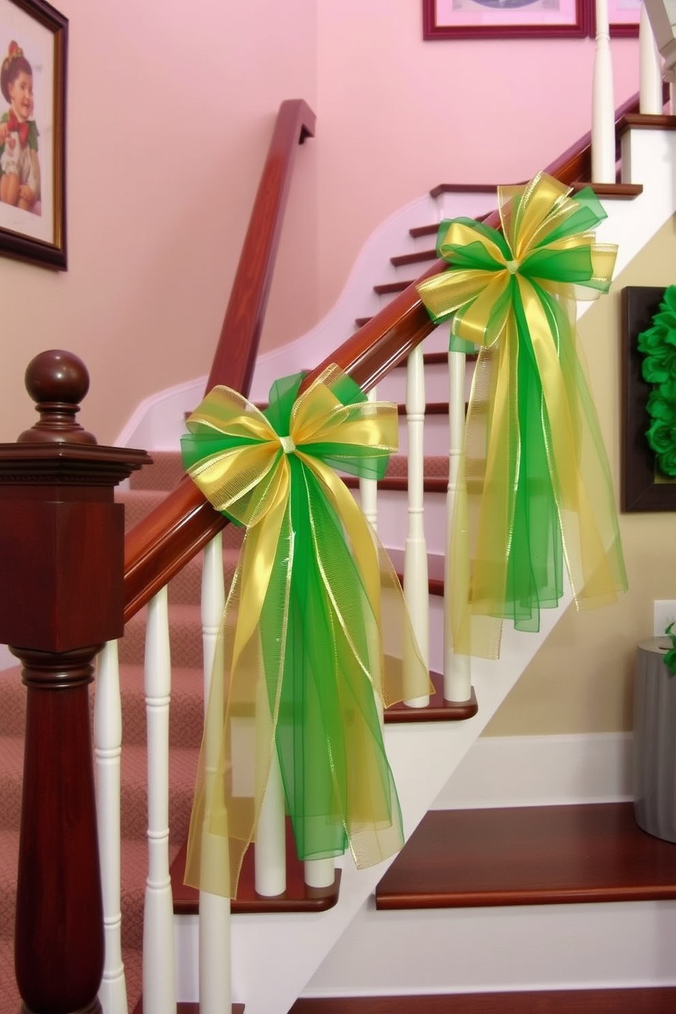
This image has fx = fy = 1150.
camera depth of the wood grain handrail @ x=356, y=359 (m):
2.30
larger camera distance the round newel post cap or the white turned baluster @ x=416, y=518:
white turned baluster
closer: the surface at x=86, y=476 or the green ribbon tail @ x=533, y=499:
surface at x=86, y=476
